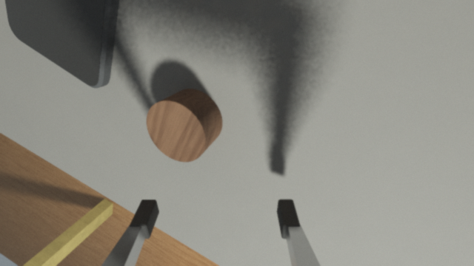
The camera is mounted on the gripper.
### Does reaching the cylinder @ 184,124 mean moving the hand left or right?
Left.

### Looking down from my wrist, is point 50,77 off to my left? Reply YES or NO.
YES.

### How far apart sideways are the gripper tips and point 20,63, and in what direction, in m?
0.150 meters left.

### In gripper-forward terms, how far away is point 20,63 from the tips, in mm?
Approximately 88 millimeters.

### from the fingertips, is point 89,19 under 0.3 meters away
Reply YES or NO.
YES.

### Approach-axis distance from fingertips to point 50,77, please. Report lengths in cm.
Approximately 7.8 centimeters.

